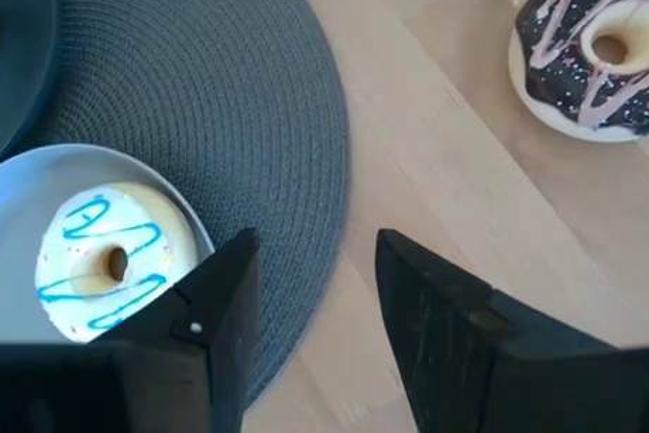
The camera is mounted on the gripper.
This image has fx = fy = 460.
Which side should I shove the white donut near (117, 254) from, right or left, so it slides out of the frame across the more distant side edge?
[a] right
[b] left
[b] left

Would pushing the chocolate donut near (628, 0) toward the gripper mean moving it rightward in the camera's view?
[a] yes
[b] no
[b] no

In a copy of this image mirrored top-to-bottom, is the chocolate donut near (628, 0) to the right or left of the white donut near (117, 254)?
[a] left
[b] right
[b] right

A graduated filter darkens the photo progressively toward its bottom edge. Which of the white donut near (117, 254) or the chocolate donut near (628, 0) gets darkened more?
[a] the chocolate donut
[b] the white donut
[b] the white donut

